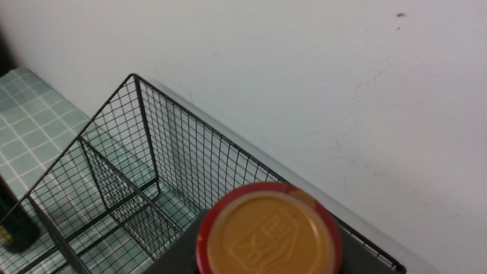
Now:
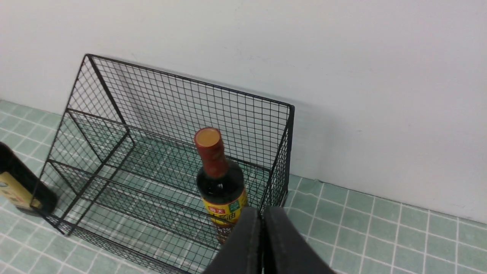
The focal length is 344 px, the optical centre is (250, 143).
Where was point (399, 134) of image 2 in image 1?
out of view
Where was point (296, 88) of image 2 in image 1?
[418, 241]
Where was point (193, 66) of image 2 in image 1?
[259, 141]
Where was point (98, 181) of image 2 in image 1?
[90, 233]
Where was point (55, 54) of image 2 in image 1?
[100, 63]
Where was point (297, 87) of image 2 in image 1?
[421, 241]
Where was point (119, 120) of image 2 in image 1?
[150, 162]
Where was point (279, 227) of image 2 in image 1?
on the gripper
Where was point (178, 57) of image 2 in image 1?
[243, 121]
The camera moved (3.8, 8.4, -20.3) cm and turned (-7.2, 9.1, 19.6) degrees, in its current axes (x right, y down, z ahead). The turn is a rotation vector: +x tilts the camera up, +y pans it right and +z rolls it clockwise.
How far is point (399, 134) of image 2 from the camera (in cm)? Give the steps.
In image 1: out of view, so can't triangulate
Estimated depth ≈ 52.6 cm
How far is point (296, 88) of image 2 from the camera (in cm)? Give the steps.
In image 1: (418, 241)
Lens distortion: small
With the camera's turn undone = (418, 241) rotated by (7.2, -9.1, -19.6) degrees = (367, 144)
Parallax in x = 367 − 296 = 71 px
Pixels from centre = 367 − 250 = 117 px
Depth = (focal length × move right − pixels from centre × move ahead) ÷ parallax = (344 × 3.8 − 117 × (-20.3)) ÷ 71 = (1307.2 − (-2375.1)) ÷ 71 = 3682.3 ÷ 71 = 51.9 cm
